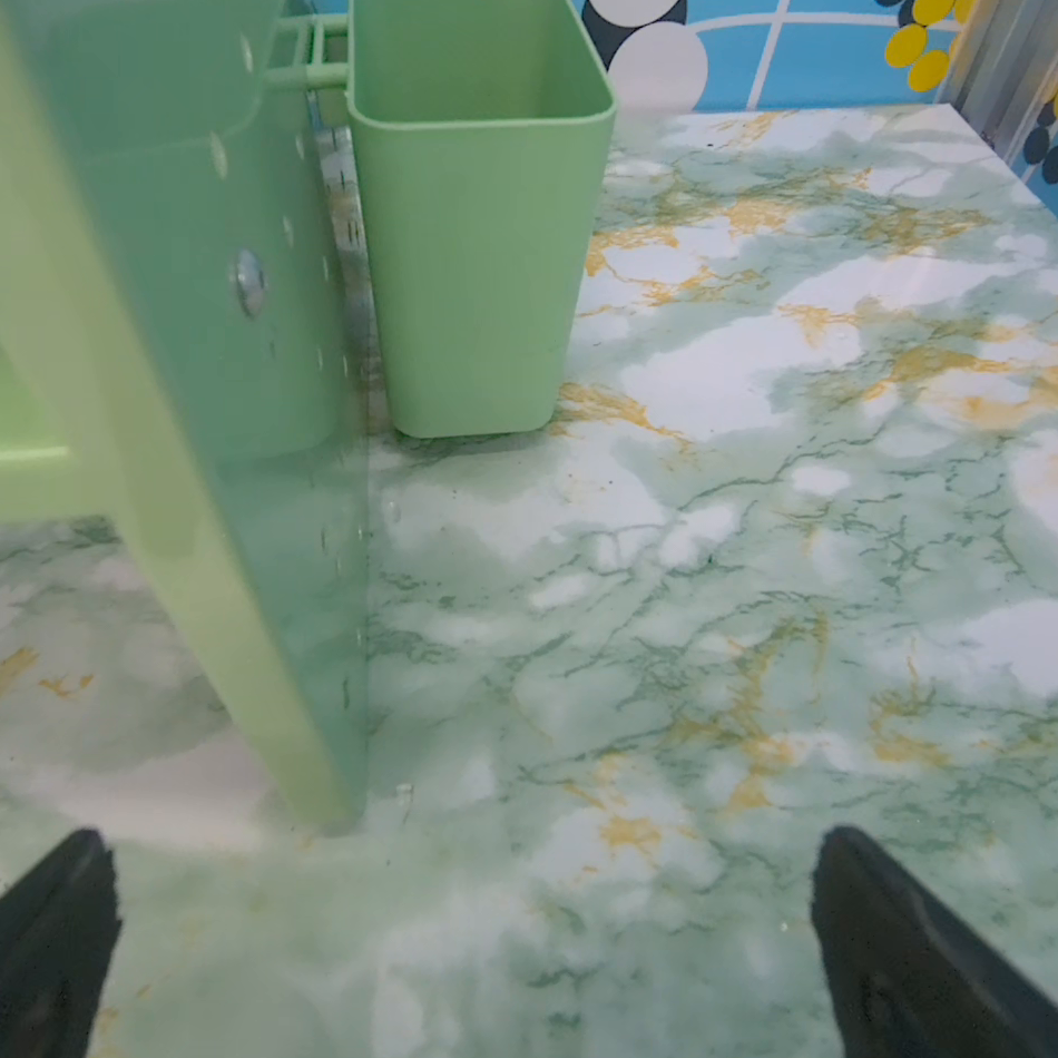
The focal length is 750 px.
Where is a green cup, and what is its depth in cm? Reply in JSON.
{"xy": [473, 196], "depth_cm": 17.2}
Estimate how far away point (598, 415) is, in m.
0.251
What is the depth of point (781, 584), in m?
0.209
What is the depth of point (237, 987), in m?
0.152
